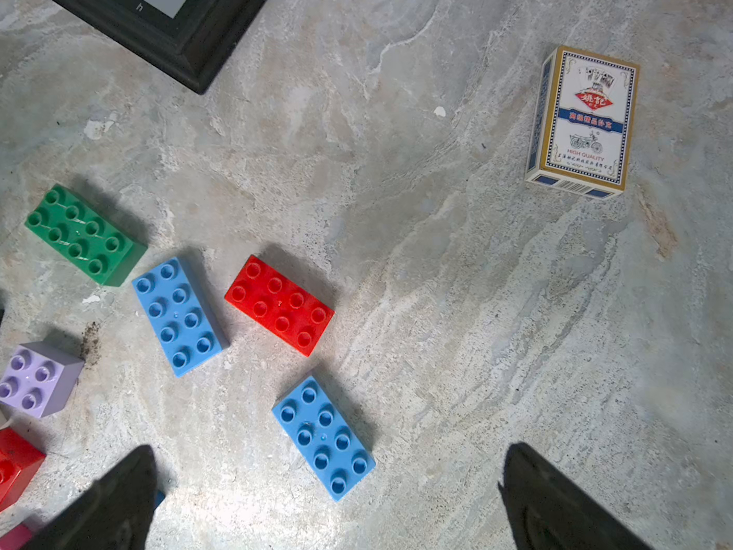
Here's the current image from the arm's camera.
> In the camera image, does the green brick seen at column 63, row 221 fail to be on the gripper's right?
yes
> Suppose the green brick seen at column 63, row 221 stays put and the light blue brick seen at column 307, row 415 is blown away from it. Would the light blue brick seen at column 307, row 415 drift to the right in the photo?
yes
